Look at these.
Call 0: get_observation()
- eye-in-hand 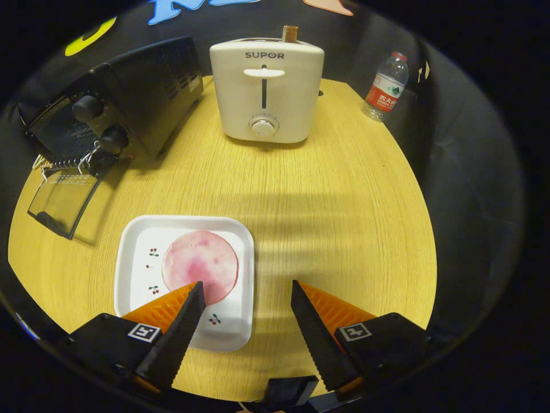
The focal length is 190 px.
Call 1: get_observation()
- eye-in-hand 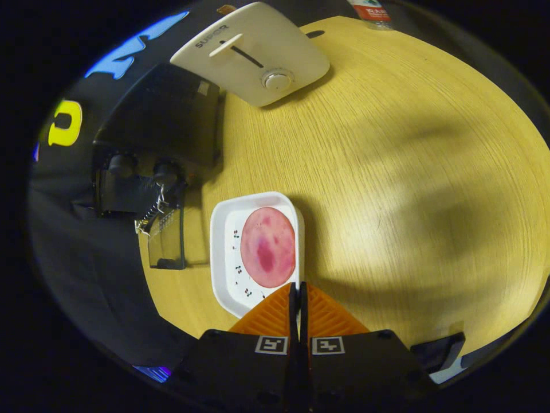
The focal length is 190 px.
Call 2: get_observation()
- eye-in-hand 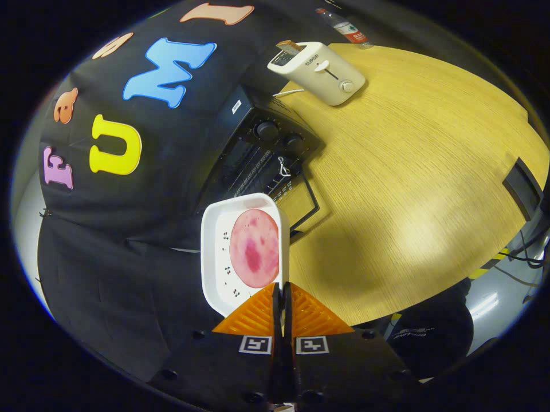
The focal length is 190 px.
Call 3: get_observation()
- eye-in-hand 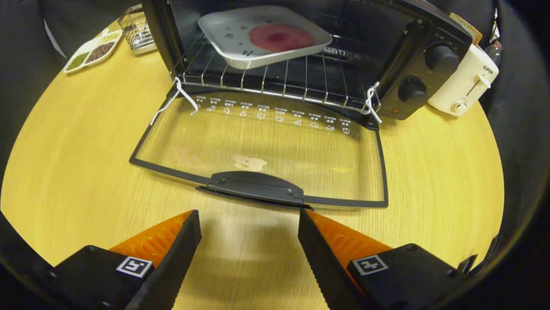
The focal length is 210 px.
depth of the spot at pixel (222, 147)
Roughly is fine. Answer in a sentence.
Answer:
From where the picture was taken, the spot at pixel (222, 147) is about 23 cm away.
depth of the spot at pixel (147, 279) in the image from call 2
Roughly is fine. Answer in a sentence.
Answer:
The spot at pixel (147, 279) in the image from call 2 appears at a camera distance of 74 cm.
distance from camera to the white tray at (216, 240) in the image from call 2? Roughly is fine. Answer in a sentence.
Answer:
Looking through the camera, the white tray at (216, 240) in the image from call 2 is about 23 cm away.
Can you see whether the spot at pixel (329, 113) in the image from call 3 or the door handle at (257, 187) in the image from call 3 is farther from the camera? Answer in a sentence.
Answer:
Comparing how far the spot at pixel (329, 113) in the image from call 3 and the door handle at (257, 187) in the image from call 3 are from the camera, the farther is the spot at pixel (329, 113) in the image from call 3.
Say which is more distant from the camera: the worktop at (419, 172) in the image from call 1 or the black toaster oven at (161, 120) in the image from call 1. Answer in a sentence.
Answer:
Checking the worktop at (419, 172) in the image from call 1 against the black toaster oven at (161, 120) in the image from call 1, the farther from the camera turns out to be the black toaster oven.
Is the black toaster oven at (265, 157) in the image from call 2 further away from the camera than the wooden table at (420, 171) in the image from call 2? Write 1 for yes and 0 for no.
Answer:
1
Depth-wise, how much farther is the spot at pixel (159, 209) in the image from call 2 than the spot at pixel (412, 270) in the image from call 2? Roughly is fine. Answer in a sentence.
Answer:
Subtracting the depth of the spot at pixel (412, 270) in the image from call 2 from that of the spot at pixel (159, 209) in the image from call 2 gives 69 cm.
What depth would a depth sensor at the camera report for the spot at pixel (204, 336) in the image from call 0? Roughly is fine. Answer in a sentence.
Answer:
In camera coordinates, the spot at pixel (204, 336) in the image from call 0 has a depth of 13 cm.
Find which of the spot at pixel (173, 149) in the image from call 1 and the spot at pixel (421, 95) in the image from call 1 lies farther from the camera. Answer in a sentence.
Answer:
Measured from the camera, the farther of the spot at pixel (173, 149) in the image from call 1 and the spot at pixel (421, 95) in the image from call 1 is the spot at pixel (173, 149) in the image from call 1.
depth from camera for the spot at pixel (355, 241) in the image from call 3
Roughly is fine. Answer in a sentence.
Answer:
From the look of it, the spot at pixel (355, 241) in the image from call 3 is 10 cm from the camera.
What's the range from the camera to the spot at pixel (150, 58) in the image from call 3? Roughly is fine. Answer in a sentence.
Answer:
The estimated depth of the spot at pixel (150, 58) in the image from call 3 from the camera is 29 cm.
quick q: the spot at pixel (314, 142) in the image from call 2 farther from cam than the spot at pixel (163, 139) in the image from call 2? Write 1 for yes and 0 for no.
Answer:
0
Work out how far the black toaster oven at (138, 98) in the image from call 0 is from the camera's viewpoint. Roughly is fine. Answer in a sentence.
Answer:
Relative to the camera, the black toaster oven at (138, 98) in the image from call 0 sits at a depth of 13 cm.
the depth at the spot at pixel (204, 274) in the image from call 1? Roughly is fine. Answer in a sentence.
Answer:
The spot at pixel (204, 274) in the image from call 1 appears at a camera distance of 28 cm.
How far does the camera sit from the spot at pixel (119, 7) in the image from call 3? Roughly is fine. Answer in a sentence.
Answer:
The distance between the lens and the spot at pixel (119, 7) in the image from call 3 is 33 cm.
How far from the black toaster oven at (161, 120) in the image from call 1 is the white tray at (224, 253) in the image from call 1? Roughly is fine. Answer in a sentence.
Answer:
The distance of the white tray at (224, 253) in the image from call 1 from the black toaster oven at (161, 120) in the image from call 1 is about 22 cm.
